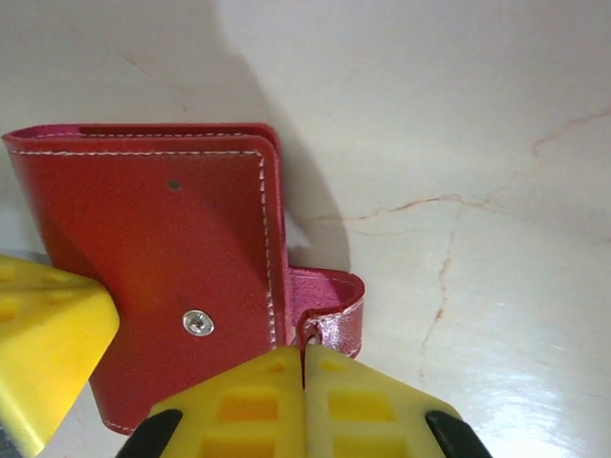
(1) In the actual world, the spot at pixel 301,202 is how far from the spot at pixel 579,19 (inches)?
Solution: About 2.8 inches
(2) Judging from the image, how far is the spot at pixel 210,213 from the spot at pixel 475,234 (inches)?
Solution: About 2.6 inches
(3) Tell me how far it is between the spot at pixel 396,213 and the spot at pixel 124,106. Use inches.
Solution: About 3.1 inches
(4) Tell me how far into the scene the spot at pixel 475,234 sits, measured from the camera. Use inches.
Solution: About 3.9 inches
(5) What's the range from the camera to the spot at pixel 124,106 (inches)?
Solution: About 4.1 inches
